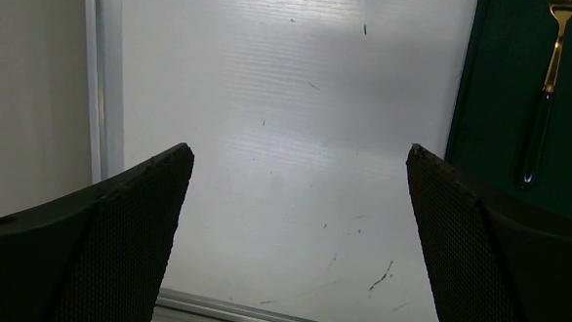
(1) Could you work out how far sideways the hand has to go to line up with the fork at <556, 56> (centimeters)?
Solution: Right by 18.7 cm
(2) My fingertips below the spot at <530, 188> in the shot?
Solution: No
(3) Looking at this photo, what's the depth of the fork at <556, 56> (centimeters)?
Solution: 28.3 cm
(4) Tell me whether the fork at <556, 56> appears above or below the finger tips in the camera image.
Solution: Above
